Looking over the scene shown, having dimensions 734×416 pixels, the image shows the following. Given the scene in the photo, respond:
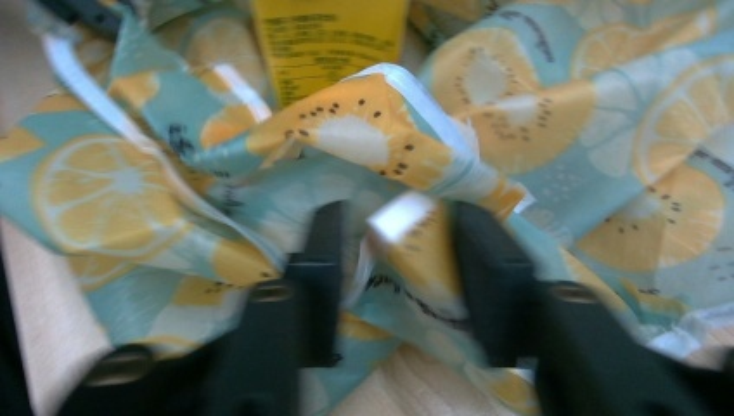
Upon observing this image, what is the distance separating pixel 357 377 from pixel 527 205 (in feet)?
0.276

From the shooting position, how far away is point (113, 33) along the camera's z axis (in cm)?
15.1

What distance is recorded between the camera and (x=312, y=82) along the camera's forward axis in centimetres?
16.5

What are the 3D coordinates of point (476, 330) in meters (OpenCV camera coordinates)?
(0.024, 0.027, 0.082)

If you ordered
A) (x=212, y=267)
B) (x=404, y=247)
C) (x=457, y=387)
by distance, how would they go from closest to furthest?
(x=404, y=247), (x=212, y=267), (x=457, y=387)

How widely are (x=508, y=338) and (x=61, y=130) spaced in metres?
0.143

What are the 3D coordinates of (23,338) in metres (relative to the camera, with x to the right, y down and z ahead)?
(-0.129, 0.050, 0.141)

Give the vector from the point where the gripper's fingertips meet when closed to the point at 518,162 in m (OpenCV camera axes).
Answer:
(0.049, -0.024, 0.030)

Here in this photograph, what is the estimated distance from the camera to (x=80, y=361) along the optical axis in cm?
13.5

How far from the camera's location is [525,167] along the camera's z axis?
0.143 meters

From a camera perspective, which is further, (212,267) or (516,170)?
(516,170)

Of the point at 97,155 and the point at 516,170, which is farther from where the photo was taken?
the point at 516,170

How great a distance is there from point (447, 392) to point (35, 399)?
147 mm

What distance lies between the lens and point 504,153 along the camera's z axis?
0.465 ft

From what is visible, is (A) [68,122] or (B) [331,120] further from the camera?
(A) [68,122]

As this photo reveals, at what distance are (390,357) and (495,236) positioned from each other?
75 mm

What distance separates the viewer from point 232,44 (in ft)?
0.574

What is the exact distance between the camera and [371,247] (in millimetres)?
101

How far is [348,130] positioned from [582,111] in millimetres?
82

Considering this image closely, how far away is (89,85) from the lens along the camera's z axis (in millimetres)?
128

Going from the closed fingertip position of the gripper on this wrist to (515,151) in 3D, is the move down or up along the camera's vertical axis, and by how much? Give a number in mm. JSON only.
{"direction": "up", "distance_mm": 28}

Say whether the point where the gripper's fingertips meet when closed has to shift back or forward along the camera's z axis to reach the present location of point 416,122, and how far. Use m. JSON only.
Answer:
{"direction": "back", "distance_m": 0.018}

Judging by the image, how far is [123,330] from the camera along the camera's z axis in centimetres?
12.4

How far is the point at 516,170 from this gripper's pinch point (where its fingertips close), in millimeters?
60

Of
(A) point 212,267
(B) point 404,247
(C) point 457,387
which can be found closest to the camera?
(B) point 404,247

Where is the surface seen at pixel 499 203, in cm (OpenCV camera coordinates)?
(4.0, -0.1, 11.4)

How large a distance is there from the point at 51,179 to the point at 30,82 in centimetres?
12.6
